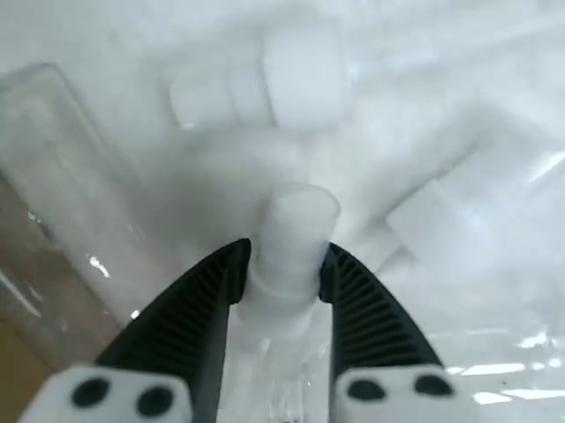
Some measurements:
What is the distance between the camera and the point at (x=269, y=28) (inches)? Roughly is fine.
4 in
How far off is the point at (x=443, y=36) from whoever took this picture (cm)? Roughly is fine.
10 cm
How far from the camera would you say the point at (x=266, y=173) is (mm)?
121 mm
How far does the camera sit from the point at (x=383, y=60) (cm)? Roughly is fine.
10 cm
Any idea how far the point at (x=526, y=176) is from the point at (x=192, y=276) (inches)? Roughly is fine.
4 in
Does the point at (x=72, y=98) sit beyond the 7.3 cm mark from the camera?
yep
